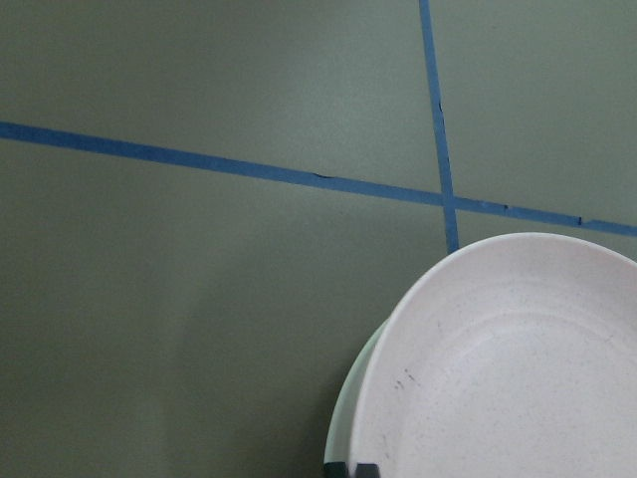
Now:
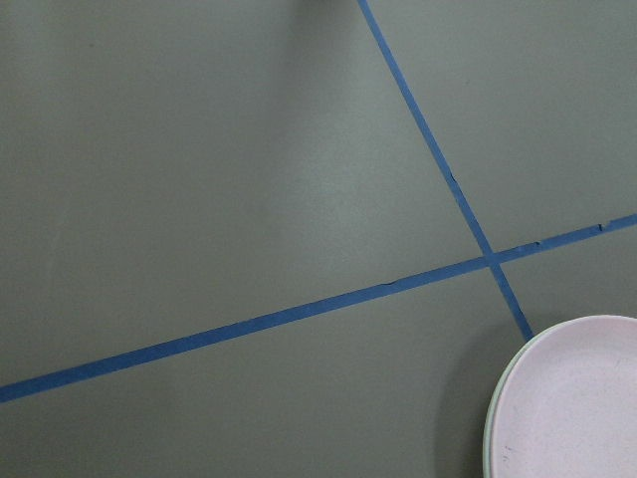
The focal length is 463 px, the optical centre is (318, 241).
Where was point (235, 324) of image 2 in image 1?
[122, 141]
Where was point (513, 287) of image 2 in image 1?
[460, 238]
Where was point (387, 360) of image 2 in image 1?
[285, 252]
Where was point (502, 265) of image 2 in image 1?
[457, 211]
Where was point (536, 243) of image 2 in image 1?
[505, 206]
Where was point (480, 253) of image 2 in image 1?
[438, 190]
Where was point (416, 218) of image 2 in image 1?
[382, 127]
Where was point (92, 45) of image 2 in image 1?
out of view
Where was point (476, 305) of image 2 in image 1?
[412, 238]
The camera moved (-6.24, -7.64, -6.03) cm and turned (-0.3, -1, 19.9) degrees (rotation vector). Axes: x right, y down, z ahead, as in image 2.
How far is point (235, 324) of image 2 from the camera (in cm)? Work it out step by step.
In image 1: (122, 141)
Lens distortion: small
Without the rotation = (122, 141) rotated by (0.3, 1, -19.9) degrees = (109, 210)
Shift in x = 109 - 235 = -126 px
Pixels from centre = 109 - 318 = -209 px
Depth = (focal length × move right - pixels from centre × move ahead) / shift = (463 × (-6.24) - (-209) × (-6.03)) / (-126) = (-2889.12 - 1260.27) / (-126) = -4149.39 / (-126) = 32.9 cm
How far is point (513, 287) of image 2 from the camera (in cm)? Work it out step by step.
In image 1: (460, 238)
Lens distortion: small
Without the rotation = (460, 238) rotated by (0.3, 1, -19.9) degrees = (459, 186)
Shift in y = 186 - 287 = -101 px
Pixels from centre = 186 - 241 = -55 px
Depth = (focal length × move down - pixels from centre × move ahead) / shift = (463 × (-7.64) - (-55) × (-6.03)) / (-101) = (-3537.32 - 331.65) / (-101) = -3868.97 / (-101) = 38.3 cm
